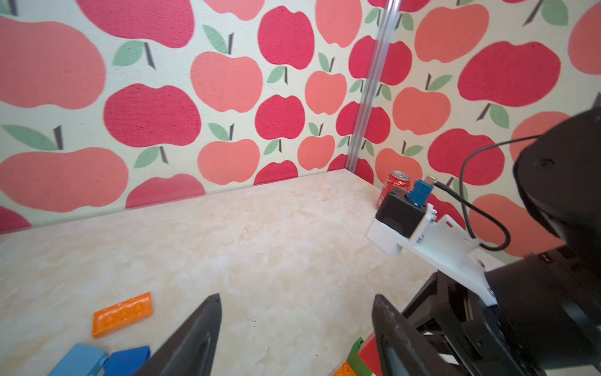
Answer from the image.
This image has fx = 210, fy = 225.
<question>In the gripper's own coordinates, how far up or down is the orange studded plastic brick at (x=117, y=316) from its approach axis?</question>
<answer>Down: 19.3 centimetres.</answer>
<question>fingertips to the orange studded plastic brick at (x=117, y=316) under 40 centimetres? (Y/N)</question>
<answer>Y.</answer>
